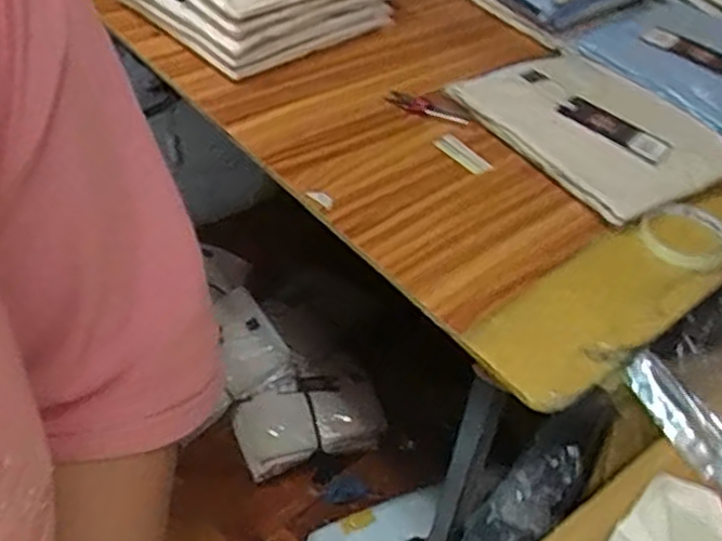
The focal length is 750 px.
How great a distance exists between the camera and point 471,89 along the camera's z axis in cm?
81.1

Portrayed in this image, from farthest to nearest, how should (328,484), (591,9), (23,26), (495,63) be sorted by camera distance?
(328,484) → (591,9) → (495,63) → (23,26)

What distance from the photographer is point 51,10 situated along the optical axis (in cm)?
21.2

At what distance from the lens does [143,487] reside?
1.074 feet

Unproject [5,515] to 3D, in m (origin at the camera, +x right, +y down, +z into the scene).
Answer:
(-0.091, 0.063, 0.198)

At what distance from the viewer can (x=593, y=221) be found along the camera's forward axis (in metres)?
0.70

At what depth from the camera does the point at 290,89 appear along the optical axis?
0.82m

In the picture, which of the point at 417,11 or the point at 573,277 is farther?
the point at 417,11

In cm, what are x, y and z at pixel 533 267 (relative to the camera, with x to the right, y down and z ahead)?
(14.8, -0.2, 64.2)

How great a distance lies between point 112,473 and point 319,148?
0.49 meters

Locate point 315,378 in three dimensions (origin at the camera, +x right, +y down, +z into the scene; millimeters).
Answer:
(-91, 216, 1515)

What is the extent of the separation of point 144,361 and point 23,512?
114mm

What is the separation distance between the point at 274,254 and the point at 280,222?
0.08 m

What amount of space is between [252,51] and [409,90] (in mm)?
174

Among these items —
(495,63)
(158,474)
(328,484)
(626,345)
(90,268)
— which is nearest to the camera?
(90,268)

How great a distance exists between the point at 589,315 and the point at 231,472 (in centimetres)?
99.5

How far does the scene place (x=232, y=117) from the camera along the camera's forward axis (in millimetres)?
759

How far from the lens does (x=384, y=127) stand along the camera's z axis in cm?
79.8

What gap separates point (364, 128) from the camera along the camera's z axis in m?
0.80

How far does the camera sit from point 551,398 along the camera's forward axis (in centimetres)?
54.9

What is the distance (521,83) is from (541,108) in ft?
0.19

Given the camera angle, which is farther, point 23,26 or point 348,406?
point 348,406

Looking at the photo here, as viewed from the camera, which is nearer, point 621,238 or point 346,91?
point 621,238
